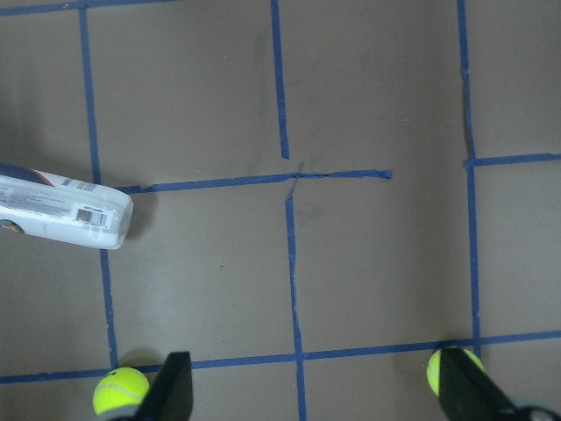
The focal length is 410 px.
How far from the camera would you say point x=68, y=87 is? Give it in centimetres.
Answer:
approximately 51.6 cm
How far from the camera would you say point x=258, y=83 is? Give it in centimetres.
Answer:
approximately 51.8 cm
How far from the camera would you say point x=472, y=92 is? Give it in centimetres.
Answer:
approximately 52.2 cm
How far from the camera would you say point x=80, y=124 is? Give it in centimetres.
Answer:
approximately 52.0 cm
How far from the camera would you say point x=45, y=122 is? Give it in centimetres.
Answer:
approximately 52.0 cm
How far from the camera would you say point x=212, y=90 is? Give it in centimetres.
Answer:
approximately 51.8 cm
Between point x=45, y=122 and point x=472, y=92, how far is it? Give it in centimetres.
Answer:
approximately 55.0 cm
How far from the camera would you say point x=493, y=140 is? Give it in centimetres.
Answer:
approximately 52.7 cm
